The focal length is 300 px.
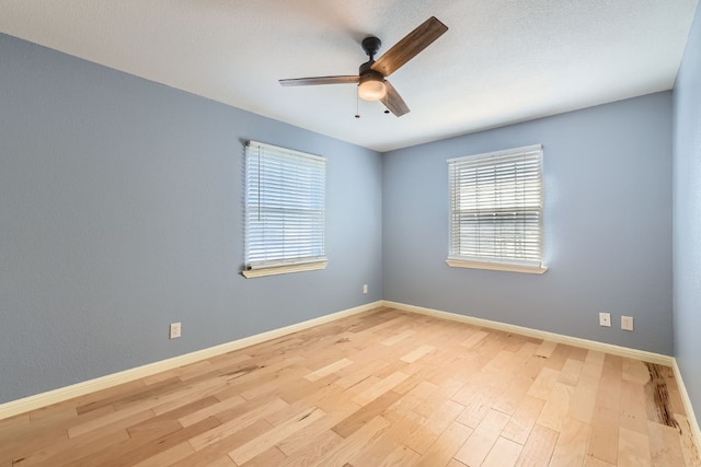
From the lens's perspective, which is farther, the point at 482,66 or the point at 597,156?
the point at 597,156

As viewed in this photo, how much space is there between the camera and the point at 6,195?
1.84m

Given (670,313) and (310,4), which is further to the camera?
(670,313)

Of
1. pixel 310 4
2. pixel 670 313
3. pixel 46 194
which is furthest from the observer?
pixel 670 313

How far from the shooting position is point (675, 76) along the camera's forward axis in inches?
89.7

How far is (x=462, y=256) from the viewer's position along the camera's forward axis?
12.2 feet

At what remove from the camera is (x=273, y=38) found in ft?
6.12

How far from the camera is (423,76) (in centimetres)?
228

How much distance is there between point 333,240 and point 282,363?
65.9 inches

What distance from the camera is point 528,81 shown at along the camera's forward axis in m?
2.38

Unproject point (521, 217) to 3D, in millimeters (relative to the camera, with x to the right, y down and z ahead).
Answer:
(1854, -178, 3234)

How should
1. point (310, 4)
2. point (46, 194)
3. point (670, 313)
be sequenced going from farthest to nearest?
point (670, 313)
point (46, 194)
point (310, 4)

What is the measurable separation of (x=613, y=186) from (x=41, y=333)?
4.62 m

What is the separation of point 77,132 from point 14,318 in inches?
49.9

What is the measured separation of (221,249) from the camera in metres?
2.80

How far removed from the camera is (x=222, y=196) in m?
2.81

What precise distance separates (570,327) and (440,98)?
256 cm

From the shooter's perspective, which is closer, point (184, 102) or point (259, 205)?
point (184, 102)

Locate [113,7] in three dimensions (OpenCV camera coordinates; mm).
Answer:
(-1277, -1221, 1610)

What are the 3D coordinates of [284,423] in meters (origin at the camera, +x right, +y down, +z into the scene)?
(-0.39, 1.12, 1.75)

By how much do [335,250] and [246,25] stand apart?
8.51 ft

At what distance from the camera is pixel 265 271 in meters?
3.10

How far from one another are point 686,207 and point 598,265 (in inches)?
41.2
